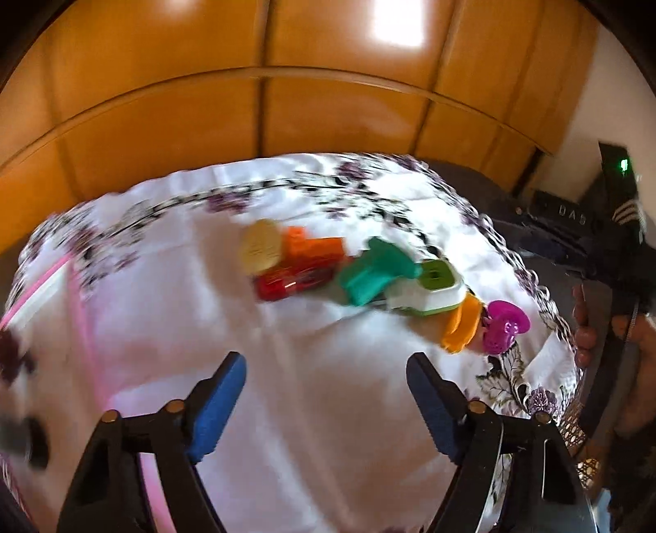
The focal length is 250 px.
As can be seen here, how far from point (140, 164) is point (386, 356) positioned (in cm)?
48.6

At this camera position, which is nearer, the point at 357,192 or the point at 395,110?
the point at 357,192

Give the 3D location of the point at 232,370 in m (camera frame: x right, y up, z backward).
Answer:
(-0.039, -0.034, -0.095)

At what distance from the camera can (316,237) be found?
28.5 centimetres

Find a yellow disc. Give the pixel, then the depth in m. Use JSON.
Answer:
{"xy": [260, 246], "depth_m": 0.231}

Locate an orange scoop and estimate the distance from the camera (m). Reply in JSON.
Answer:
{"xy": [461, 324], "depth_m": 0.217}

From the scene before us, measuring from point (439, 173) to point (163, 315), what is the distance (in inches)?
22.00

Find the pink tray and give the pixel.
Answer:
(82, 312)

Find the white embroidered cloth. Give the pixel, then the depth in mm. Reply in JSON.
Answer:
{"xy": [312, 349], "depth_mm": 202}

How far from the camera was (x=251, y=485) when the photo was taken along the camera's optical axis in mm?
127

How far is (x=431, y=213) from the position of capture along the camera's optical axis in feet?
1.187

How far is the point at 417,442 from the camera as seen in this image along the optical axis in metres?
0.162

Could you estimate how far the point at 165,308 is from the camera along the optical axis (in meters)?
0.196

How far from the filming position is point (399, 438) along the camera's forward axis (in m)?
0.163

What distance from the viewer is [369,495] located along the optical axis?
0.132 metres

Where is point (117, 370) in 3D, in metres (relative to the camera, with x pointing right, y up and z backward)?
(-0.178, -0.071, -0.150)

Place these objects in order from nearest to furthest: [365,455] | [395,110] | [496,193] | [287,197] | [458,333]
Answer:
[365,455], [458,333], [287,197], [395,110], [496,193]

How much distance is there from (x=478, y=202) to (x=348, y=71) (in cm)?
36.8

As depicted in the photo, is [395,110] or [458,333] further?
[395,110]

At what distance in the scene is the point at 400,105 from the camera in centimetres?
43.8

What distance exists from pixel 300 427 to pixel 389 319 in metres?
0.127

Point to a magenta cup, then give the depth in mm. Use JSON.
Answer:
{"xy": [502, 324], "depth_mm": 209}

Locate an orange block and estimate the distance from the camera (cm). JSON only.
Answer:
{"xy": [314, 246], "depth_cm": 25.0}
